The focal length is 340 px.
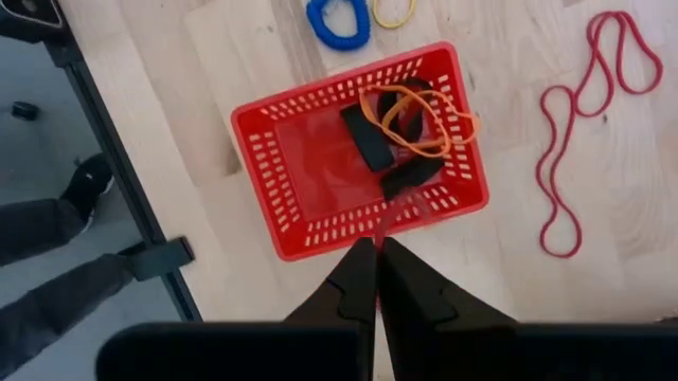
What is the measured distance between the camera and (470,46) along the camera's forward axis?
0.887ft

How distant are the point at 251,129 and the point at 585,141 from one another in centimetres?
26.8

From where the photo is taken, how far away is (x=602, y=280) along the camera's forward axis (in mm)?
300

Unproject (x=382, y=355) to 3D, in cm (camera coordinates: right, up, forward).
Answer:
(4.0, -15.2, 31.9)

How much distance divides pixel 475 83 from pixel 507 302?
7.67 inches

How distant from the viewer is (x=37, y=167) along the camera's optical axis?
112.5 cm

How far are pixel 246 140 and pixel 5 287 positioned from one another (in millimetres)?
1402

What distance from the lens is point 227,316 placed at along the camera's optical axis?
0.320m

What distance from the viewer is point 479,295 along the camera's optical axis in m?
0.307

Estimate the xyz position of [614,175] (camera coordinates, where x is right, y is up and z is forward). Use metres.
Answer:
(0.230, 0.014, 0.284)

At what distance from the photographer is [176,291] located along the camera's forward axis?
0.319 metres

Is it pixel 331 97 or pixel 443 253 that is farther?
pixel 443 253

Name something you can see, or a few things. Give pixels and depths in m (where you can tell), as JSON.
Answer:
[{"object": "red basket", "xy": [318, 138], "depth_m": 0.286}, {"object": "thin red rubber band", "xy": [394, 220]}]

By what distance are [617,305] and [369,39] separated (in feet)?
1.044

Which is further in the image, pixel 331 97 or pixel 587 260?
pixel 587 260

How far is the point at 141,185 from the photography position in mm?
300

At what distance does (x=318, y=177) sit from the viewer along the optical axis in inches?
11.50
